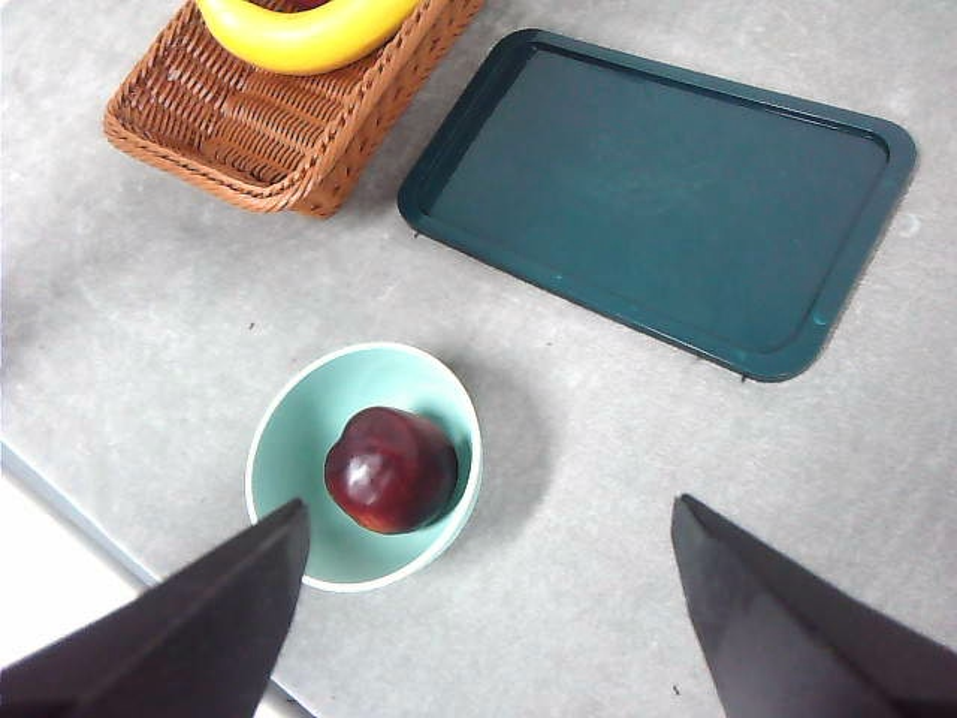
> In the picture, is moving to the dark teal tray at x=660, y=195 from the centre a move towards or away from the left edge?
away from
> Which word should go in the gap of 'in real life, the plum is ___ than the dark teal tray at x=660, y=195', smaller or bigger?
smaller
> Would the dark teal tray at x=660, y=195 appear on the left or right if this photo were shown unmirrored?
right
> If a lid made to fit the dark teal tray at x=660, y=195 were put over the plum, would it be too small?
no
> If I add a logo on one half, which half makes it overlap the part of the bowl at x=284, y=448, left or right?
left
